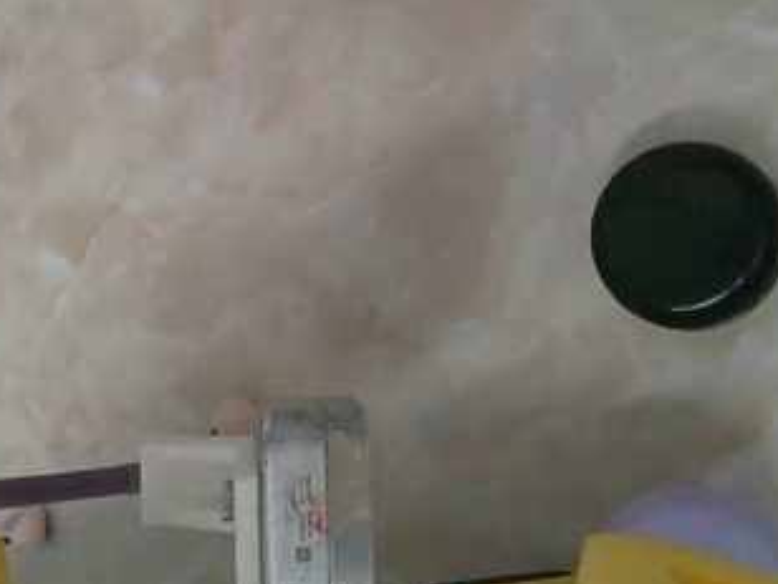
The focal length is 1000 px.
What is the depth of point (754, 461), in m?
0.254
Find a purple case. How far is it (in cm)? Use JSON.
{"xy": [700, 522], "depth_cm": 24.1}
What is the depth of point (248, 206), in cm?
36.3
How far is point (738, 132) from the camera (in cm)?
26.6
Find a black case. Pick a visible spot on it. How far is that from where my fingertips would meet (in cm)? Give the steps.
Where the fingertips would meet: pixel (295, 583), depth ≈ 9.3 cm
Black case: pixel (690, 236), depth ≈ 25.2 cm
Forward = object depth - fingertip depth = 25.2 - 9.3 = 15.9 cm
Right of the fingertips ≈ 10.2 cm
Down from the fingertips ≈ -2.8 cm
Distance = sqrt(forward^2 + right^2 + down^2) = sqrt(15.9^2 + 10.2^2 + (-2.8)^2) = 19.1 cm
